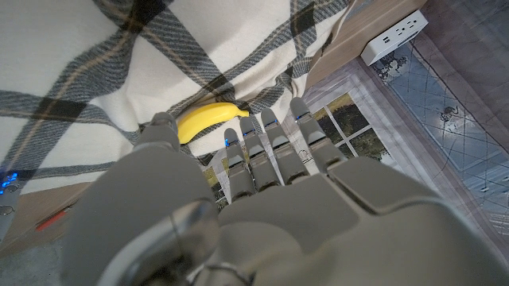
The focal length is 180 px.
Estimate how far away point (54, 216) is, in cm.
48.5
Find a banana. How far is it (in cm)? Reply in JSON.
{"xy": [215, 114], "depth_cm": 32.8}
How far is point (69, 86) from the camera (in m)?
0.19
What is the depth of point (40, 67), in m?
0.16
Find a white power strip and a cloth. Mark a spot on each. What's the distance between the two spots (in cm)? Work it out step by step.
White power strip: at (406, 30), depth ≈ 48.5 cm
Cloth: at (110, 62), depth ≈ 16.5 cm
Gap across the image ≈ 59.9 cm
Depth gap = 48.5 - 16.5 = 32.0 cm
Total distance = √(gap across the image² + depth gap²) = √(59.9² + 32.0²) = 67.9 cm
